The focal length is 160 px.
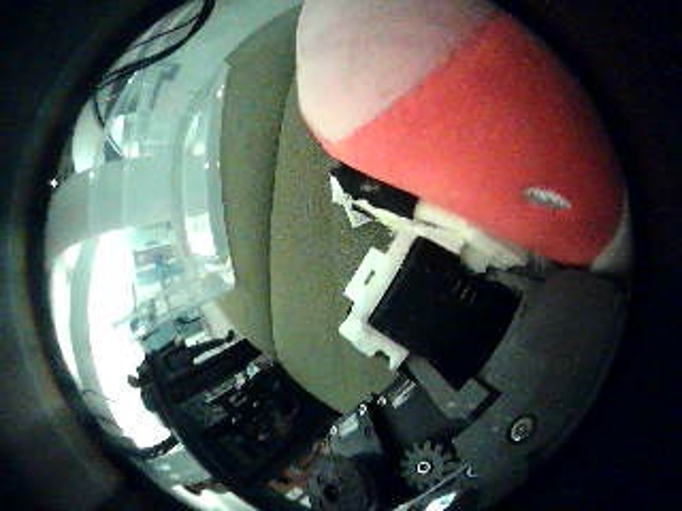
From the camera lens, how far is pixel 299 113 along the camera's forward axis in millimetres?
109

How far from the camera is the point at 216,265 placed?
0.577ft

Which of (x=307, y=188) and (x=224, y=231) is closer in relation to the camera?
(x=307, y=188)

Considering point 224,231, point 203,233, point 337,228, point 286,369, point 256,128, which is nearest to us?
point 337,228

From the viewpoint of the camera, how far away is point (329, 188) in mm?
111

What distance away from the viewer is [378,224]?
98 millimetres

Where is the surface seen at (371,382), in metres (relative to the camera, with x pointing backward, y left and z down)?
(-0.132, -0.033, 0.133)

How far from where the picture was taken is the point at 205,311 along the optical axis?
264.2 centimetres

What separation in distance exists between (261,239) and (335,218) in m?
0.102

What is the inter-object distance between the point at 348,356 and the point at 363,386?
0.157 ft

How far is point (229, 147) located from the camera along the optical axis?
16.8 centimetres

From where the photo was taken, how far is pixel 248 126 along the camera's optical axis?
0.143 m

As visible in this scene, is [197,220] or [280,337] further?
[280,337]

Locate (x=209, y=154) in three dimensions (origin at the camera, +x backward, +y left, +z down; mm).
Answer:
(-152, 172, -130)

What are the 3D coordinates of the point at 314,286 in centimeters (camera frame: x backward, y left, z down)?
(-13.9, 2.2, 3.1)

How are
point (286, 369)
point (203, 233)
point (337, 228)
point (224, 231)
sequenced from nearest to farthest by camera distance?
1. point (337, 228)
2. point (203, 233)
3. point (224, 231)
4. point (286, 369)

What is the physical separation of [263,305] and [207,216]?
0.140 metres

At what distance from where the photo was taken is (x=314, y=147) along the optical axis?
0.109m

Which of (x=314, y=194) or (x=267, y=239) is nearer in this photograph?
(x=314, y=194)

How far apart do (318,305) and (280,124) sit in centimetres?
17.8

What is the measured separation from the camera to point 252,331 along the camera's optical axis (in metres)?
0.253

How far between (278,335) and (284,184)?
19.8 cm

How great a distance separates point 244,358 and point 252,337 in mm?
139
